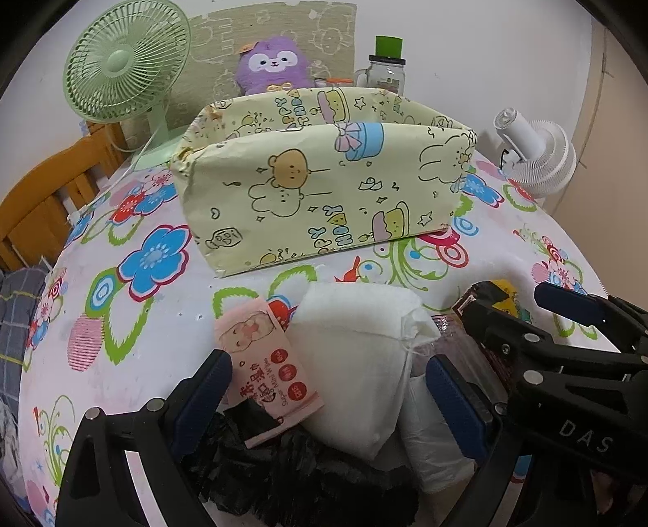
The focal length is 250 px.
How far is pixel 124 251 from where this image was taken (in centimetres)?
20.2

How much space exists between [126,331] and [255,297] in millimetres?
111

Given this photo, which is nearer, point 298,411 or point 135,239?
point 298,411

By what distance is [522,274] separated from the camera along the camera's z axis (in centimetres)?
17.8

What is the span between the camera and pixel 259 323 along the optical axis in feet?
0.432

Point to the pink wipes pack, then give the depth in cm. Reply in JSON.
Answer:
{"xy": [269, 365], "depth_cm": 10.8}

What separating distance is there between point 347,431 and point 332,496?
0.030 m

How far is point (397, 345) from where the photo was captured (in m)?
0.111

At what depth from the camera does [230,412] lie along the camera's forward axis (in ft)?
0.301

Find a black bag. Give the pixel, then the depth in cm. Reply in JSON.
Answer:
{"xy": [291, 467], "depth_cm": 7.5}

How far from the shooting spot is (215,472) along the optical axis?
0.229ft

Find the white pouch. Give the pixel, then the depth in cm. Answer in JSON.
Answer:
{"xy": [353, 365], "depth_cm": 10.8}

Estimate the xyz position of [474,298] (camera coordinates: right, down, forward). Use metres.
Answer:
(0.086, 0.019, 0.125)

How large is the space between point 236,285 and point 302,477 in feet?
0.435

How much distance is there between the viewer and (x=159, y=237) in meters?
0.214

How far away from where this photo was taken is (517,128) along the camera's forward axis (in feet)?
1.469

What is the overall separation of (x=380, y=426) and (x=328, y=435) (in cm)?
2.3

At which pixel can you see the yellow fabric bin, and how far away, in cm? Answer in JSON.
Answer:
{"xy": [324, 184], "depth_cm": 13.5}

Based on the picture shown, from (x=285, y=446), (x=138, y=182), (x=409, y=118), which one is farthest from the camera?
(x=138, y=182)

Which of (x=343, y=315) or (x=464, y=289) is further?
(x=464, y=289)

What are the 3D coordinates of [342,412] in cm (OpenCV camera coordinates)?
(0.8, 6.3, 9.4)
